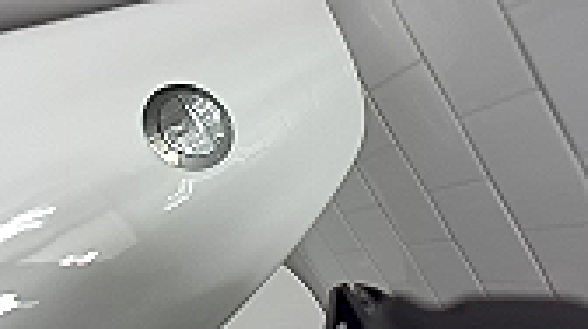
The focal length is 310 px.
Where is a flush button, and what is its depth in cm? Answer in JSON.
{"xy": [187, 124], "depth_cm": 20.0}
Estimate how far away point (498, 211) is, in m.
0.363
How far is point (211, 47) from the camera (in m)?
0.227
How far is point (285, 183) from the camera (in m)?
0.232
